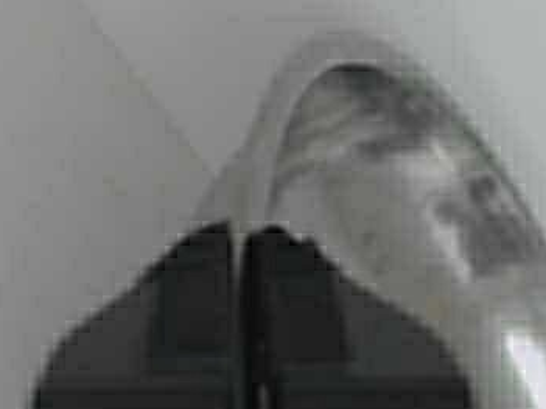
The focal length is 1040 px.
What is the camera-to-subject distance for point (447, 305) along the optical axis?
347 mm

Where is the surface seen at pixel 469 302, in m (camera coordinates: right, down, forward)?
(0.066, 0.033, 0.350)

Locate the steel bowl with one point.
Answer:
[479, 269]

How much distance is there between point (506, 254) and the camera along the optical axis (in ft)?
1.16

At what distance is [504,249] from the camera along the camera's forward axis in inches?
13.86

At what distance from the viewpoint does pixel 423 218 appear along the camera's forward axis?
0.34m

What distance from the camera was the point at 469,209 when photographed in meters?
0.35

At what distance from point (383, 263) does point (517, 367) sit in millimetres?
61

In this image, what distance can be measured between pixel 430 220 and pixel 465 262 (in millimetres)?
20

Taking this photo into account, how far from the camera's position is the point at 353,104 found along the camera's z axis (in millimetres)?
325

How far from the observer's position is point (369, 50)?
0.30 meters

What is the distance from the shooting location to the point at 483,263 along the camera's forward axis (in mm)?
350

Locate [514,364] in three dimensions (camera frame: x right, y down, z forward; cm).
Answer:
(8.2, 5.5, 35.1)
